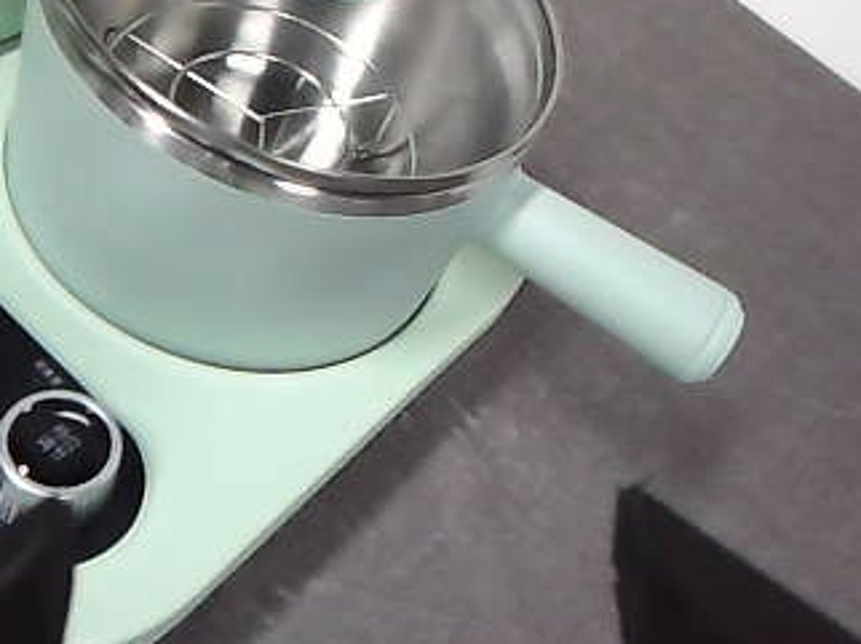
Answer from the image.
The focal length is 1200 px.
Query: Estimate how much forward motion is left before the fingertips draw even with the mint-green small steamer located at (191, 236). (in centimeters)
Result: 19.8
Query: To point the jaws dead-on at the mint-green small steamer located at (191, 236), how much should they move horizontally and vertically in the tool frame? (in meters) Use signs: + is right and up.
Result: -0.041, -0.043
